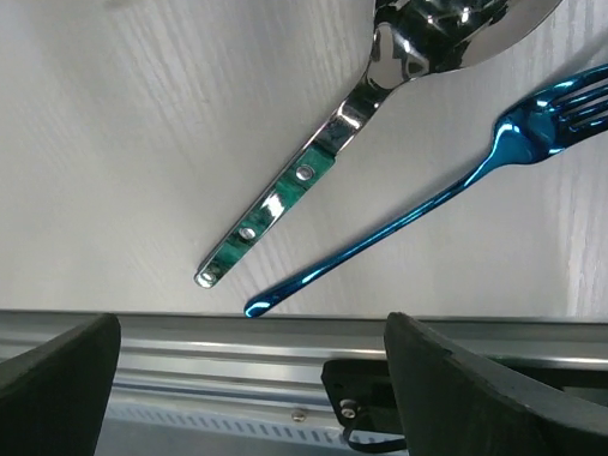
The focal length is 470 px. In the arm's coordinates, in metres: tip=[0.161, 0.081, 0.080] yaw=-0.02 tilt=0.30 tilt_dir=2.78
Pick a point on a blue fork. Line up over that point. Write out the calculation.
Blue fork: pixel (583, 106)
Spot straight below the gripper: (295, 199)
Gap right in the picture ~ 0.087 m
Gap up in the picture ~ 0.052 m
Picture right, in the arm's axes = (cos(yaw), sin(yaw)) = (cos(-0.02), sin(-0.02)) = (1.000, -0.020)
Picture up, in the arm's axes = (-sin(yaw), cos(yaw)) = (0.020, 1.000)
Move = gap right * picture right + gap up * picture up = 0.087 * (1.000, -0.020) + 0.052 * (0.020, 1.000) = (0.088, 0.050) m
New position = tip + move = (0.161, 0.081) + (0.088, 0.050) = (0.249, 0.131) m
Distance to move = sqrt(0.088**2 + 0.050**2) = 0.101 m
Lined up before the move (within 0.02 m)? 0.101 >= 0.02, so no
